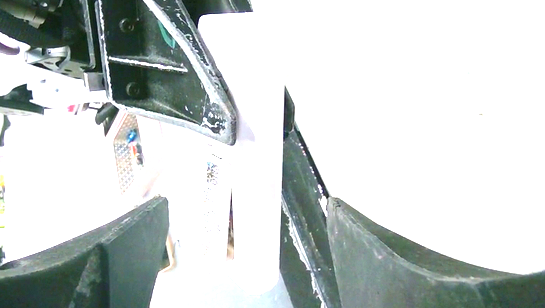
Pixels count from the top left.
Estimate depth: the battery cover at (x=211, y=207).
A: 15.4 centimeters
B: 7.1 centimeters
A

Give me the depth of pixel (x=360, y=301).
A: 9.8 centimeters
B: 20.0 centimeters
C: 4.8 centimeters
A

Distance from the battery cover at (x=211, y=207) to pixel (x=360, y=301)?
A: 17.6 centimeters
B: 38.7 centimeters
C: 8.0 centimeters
C

